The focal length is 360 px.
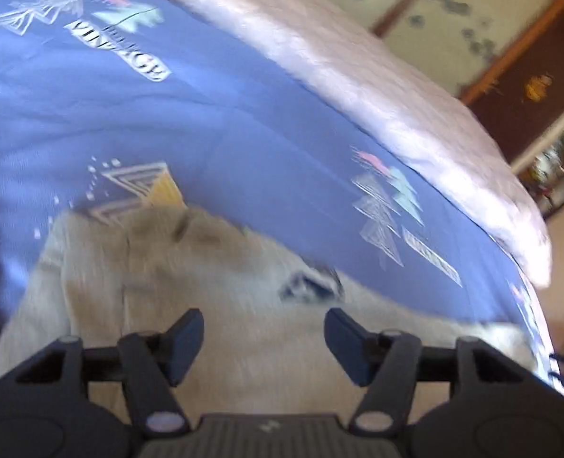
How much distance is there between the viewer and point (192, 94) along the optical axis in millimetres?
408

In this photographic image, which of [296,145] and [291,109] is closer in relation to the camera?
[296,145]

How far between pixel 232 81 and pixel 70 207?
345 mm

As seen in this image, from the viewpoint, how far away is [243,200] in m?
0.346

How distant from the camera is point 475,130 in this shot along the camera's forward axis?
46.44 inches

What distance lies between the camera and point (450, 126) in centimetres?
99.7

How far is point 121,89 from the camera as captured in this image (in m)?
0.332

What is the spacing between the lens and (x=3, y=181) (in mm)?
195

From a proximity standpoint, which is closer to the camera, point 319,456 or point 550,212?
point 319,456

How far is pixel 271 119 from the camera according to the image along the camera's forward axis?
490mm

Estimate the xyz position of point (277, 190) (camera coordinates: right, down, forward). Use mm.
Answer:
(-5, -42, 391)

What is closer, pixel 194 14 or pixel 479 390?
pixel 479 390

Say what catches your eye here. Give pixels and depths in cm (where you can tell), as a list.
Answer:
- beige pants (175,288)
- blue printed bedspread (213,122): 39.8 cm
- pale quilted cover (332,65): 67.7 cm

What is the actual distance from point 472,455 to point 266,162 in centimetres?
38.9

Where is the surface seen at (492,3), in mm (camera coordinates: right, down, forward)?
(1226, -1312, 1472)

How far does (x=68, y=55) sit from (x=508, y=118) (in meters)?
2.666

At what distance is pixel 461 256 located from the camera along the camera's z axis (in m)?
0.652

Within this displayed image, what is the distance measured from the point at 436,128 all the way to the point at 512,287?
18.46 inches
